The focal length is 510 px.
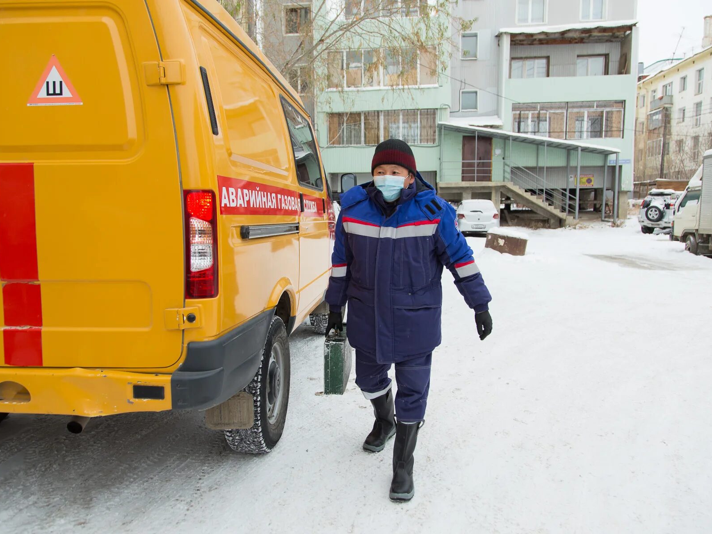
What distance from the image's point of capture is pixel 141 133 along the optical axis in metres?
2.09

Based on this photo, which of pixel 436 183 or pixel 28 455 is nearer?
pixel 28 455

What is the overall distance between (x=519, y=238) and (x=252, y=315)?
31.7ft

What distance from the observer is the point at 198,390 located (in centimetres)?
213

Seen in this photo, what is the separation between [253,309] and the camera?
2.58 metres

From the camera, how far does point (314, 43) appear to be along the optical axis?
450 inches

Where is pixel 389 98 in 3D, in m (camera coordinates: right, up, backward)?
(1.49, 7.58, -23.16)

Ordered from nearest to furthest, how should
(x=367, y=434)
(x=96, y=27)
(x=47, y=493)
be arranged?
(x=96, y=27), (x=47, y=493), (x=367, y=434)

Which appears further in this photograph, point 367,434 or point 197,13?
point 367,434

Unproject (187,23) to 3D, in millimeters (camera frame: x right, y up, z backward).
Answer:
(-714, 1031, -2169)

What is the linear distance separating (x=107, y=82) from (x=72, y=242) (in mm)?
669

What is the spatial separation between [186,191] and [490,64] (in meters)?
26.5

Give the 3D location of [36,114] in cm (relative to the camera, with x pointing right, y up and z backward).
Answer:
(-131, 63, -209)

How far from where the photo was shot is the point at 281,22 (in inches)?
471

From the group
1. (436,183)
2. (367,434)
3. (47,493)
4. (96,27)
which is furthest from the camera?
(436,183)

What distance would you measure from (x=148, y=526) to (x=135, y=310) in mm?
1036

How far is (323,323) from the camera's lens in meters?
5.70

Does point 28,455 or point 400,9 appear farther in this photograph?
point 400,9

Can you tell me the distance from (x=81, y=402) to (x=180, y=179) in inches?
40.5

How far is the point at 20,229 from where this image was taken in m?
2.11

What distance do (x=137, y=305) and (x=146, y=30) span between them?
44.3 inches

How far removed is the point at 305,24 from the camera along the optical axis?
428 inches

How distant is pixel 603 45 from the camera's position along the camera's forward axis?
25778 mm
